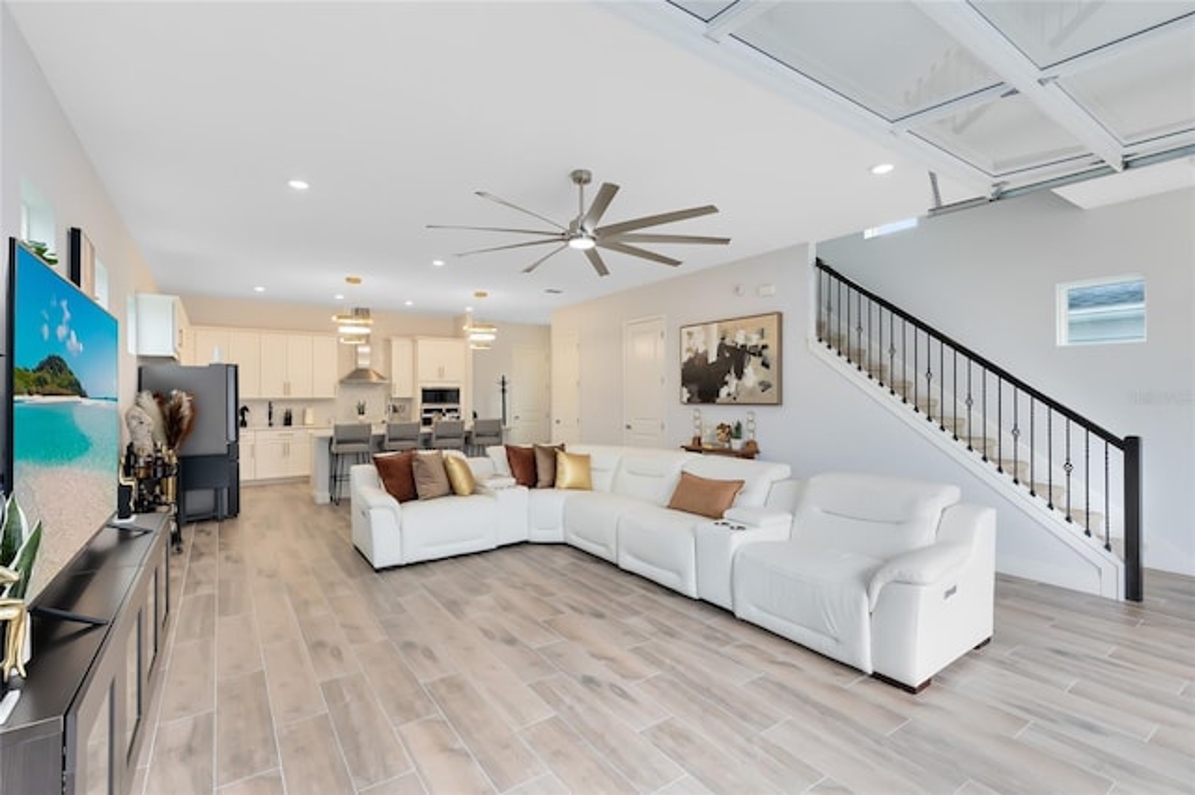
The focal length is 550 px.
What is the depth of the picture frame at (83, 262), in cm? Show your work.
Opposite edges: (81, 228), (81, 290)
True span: about 32.8 cm
Apparent span = 290 - 228 = 62 px
Distance from the camera = focal length * true span / apparent span = 550 * 32.8 / 62 = 291.0 cm
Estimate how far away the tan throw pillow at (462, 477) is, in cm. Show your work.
Opposite edges: (454, 453), (467, 496)
True span: about 39.2 cm
Apparent span = sqrt((467 - 454)^2 + (496 - 453)^2) = 45 px
Distance from the camera = focal length * true span / apparent span = 550 * 39.2 / 45 = 479.1 cm
